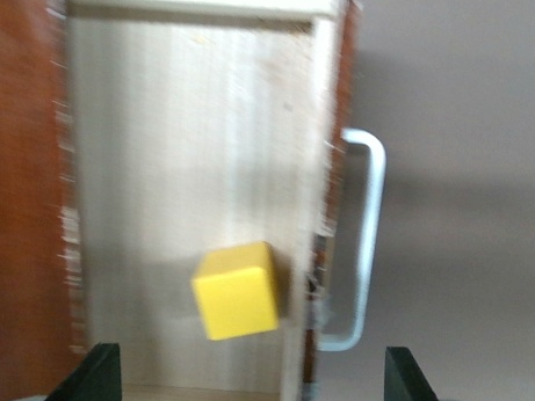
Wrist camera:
Fingertips to the small bright yellow cube near <239, 290>, what's the distance?
A) 28.2 cm B) 14.6 cm C) 54.7 cm D) 105.9 cm
B)
